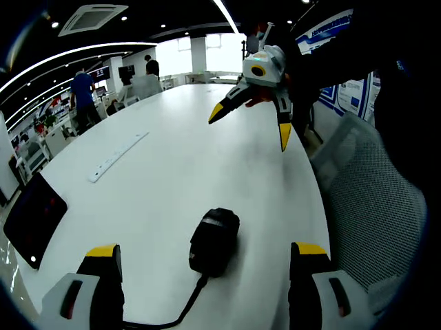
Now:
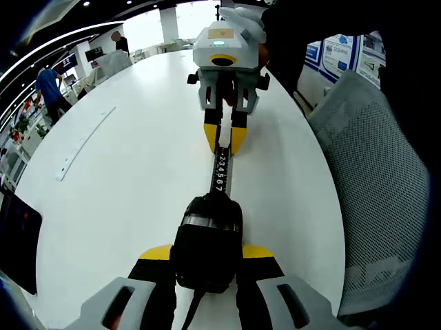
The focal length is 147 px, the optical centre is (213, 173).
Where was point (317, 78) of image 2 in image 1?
[331, 115]
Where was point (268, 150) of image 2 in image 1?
[274, 181]
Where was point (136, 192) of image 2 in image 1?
[166, 202]
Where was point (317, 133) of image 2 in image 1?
[320, 168]
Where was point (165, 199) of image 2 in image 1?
[190, 209]
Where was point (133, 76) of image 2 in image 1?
[164, 103]
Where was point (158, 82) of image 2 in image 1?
[187, 114]
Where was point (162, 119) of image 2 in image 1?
[192, 149]
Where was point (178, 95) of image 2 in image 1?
[206, 130]
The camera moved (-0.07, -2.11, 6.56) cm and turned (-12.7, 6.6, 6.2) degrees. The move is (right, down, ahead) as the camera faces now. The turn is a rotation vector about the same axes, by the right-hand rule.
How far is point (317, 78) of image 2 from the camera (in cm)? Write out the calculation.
In image 1: (331, 115)
Lens distortion: too large to triangulate
Depth by eye: about 140.0 cm
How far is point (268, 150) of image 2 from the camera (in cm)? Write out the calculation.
In image 1: (274, 181)
Lens distortion: too large to triangulate
Depth by eye: about 24.1 cm
